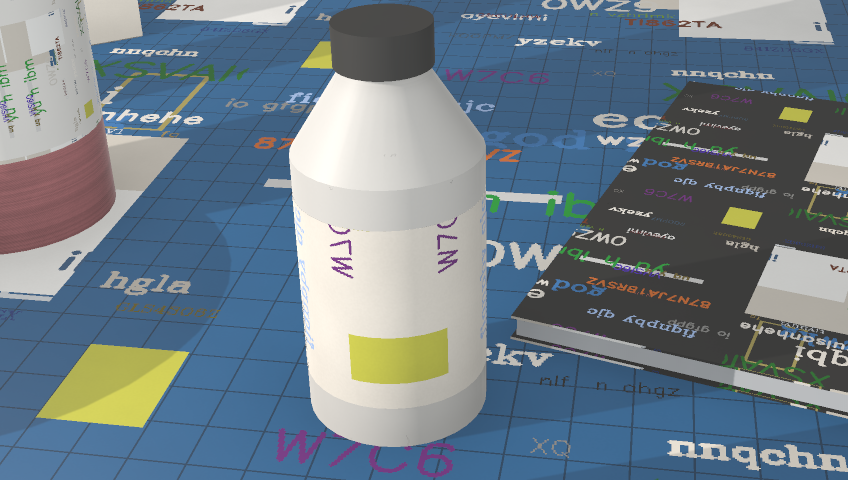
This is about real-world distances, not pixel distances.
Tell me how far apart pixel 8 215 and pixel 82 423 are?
13.1cm

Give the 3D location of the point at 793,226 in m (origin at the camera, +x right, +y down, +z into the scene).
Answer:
(0.148, -0.005, 0.478)

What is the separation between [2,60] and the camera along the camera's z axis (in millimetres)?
461

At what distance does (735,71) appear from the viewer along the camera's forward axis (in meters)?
0.66

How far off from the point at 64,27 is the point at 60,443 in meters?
0.18

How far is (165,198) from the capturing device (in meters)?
0.54

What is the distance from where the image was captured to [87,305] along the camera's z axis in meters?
0.46

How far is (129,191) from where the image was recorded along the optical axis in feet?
1.79

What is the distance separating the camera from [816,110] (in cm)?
58.0

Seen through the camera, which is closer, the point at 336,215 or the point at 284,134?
the point at 336,215

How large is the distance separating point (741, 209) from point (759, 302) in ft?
0.24

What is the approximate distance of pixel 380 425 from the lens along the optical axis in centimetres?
37.6

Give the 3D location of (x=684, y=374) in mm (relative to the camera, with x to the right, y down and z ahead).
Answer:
(89, 46, 407)

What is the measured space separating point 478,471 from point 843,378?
12.4cm

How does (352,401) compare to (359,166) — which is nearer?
(359,166)

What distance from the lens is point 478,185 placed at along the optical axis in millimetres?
354

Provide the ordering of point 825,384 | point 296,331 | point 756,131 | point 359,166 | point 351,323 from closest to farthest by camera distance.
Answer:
point 359,166
point 351,323
point 825,384
point 296,331
point 756,131

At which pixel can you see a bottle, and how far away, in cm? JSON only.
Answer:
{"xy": [391, 237], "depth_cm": 34.3}
